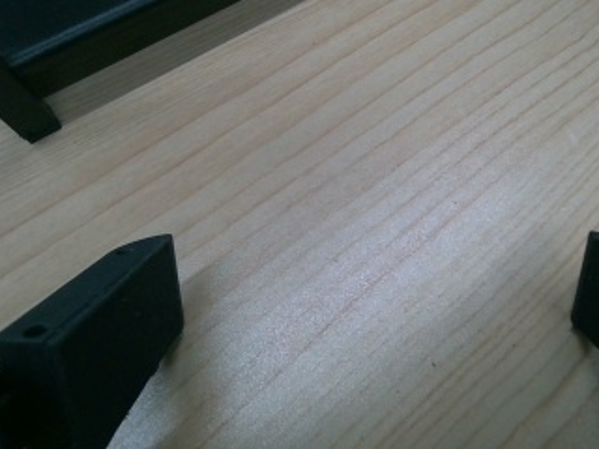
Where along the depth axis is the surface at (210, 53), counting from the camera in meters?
0.18 m.
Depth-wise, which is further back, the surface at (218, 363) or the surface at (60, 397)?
The surface at (218, 363).
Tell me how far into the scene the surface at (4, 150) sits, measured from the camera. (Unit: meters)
0.16 m.
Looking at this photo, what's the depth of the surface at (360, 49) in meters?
0.17 m.
